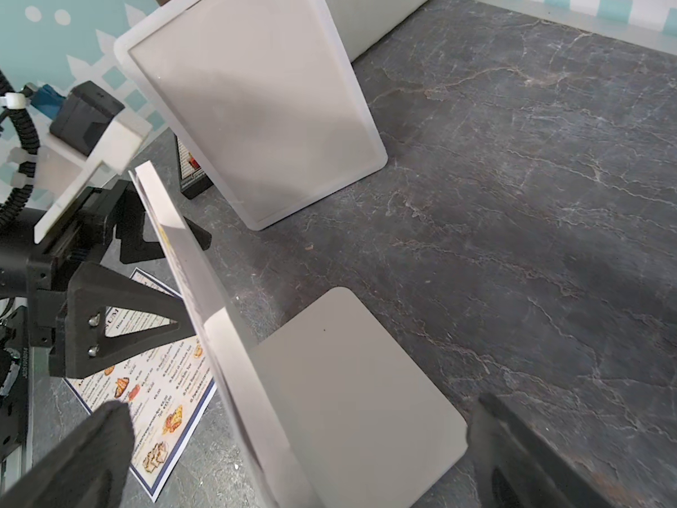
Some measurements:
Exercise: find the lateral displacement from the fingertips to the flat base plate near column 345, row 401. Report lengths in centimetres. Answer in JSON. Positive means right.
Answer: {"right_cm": 3.9}
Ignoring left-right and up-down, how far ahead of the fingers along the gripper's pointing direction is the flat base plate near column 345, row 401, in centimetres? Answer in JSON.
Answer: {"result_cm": 14.2}
